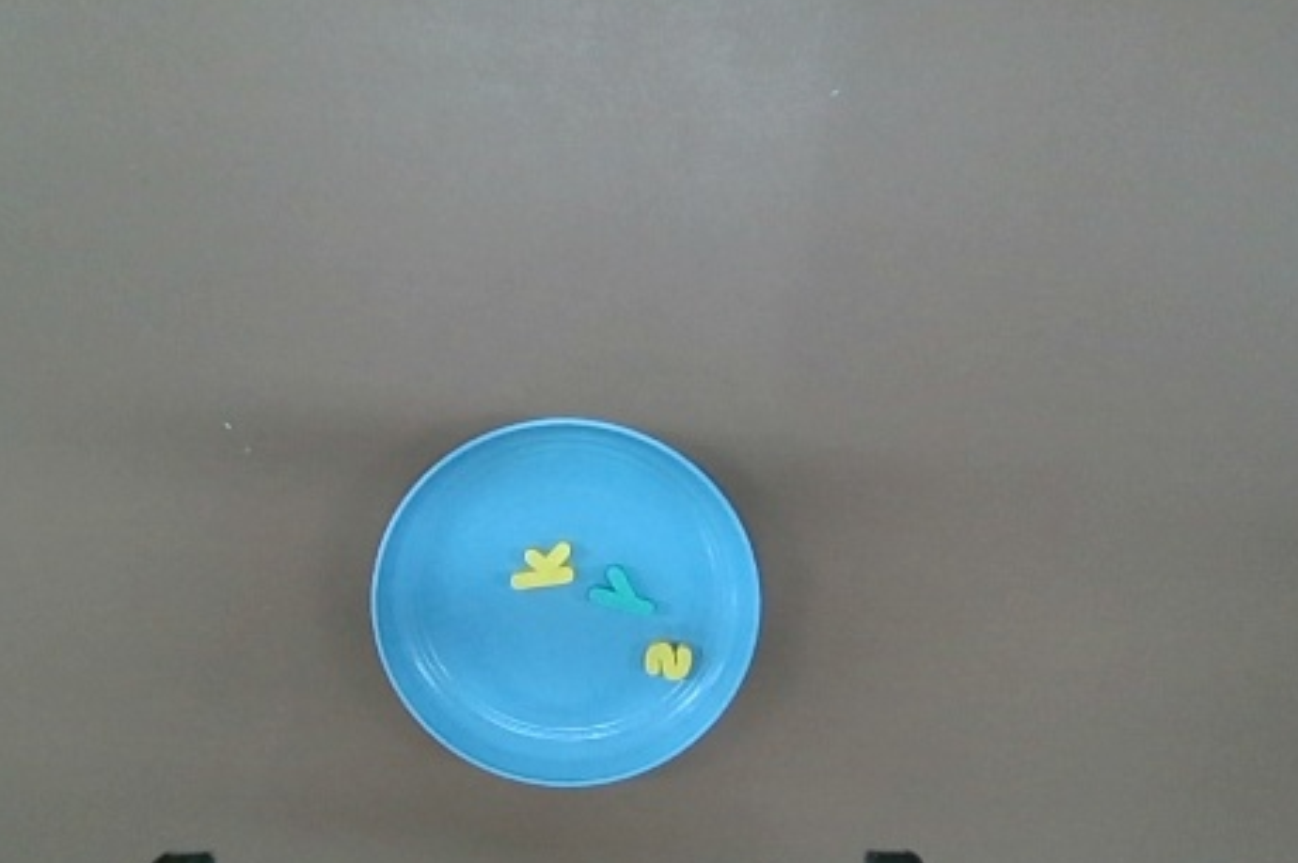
The width of the blue plate is 20 centimeters.
The range from the camera to the blue plate is 58 centimeters.
